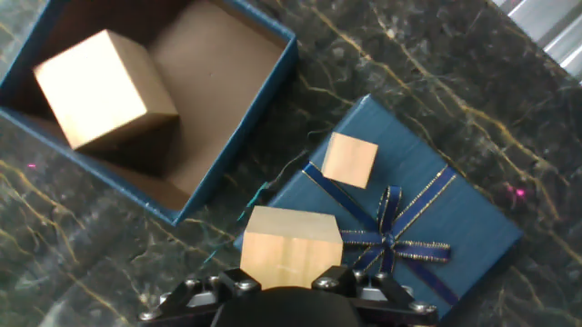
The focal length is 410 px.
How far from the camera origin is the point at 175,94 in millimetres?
327

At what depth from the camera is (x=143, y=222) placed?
33.6 cm

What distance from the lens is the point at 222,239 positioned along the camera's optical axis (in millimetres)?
335

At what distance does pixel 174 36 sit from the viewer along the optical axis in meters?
0.324

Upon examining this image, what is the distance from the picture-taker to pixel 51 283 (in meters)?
0.341

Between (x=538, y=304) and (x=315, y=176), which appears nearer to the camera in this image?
(x=315, y=176)

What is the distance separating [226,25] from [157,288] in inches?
8.63

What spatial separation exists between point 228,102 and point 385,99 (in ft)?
0.406

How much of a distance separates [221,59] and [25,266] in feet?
0.775

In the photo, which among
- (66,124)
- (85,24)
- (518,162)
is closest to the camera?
(66,124)

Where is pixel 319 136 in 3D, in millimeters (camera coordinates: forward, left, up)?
(328, -21, 19)

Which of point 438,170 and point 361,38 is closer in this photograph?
point 438,170

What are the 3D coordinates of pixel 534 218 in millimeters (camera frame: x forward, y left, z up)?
(326, -190, -46)

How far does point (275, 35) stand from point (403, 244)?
0.176m

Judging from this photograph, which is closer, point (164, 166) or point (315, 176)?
point (315, 176)

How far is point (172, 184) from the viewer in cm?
33.0

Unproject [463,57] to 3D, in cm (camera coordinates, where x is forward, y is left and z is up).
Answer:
(32.1, -13.2, 8.0)

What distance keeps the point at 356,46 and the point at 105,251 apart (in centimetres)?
26.2

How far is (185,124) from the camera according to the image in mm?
328

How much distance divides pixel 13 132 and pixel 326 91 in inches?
10.09

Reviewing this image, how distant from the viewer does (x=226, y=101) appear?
1.069 ft

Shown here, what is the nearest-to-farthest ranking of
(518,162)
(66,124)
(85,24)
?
1. (66,124)
2. (85,24)
3. (518,162)

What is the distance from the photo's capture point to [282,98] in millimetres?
327
